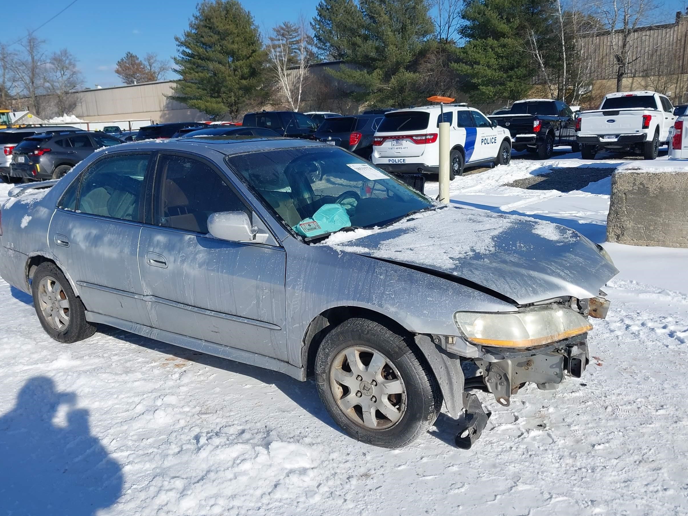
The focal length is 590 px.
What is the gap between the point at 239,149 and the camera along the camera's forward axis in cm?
418

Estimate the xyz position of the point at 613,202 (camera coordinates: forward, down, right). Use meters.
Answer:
(6.72, -0.63, 3.04)

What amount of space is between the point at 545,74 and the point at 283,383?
103 feet

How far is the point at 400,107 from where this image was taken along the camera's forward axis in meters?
39.7

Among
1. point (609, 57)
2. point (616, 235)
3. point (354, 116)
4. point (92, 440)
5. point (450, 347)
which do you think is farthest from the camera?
point (609, 57)

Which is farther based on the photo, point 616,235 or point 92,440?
point 616,235

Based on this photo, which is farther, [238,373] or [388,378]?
[238,373]

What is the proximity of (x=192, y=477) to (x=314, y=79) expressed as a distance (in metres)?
45.3

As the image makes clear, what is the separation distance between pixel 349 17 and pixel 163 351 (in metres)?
41.2

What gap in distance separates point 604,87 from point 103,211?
35.2m

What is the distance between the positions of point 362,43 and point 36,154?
27054mm

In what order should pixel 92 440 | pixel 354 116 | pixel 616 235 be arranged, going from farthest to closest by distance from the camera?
pixel 354 116 > pixel 616 235 > pixel 92 440

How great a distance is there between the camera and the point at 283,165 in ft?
13.6

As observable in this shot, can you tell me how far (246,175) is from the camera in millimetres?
3897

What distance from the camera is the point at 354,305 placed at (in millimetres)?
3207

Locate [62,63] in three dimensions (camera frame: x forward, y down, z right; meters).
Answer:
(75.13, -24.66, -35.65)

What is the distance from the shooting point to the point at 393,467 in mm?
3165

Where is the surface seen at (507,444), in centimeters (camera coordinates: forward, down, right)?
(332, 104, 92)

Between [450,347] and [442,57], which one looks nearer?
[450,347]

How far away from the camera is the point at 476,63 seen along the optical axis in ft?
113

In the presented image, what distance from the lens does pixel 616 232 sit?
6794 mm

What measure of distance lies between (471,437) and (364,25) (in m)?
40.3

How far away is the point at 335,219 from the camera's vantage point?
12.4 ft
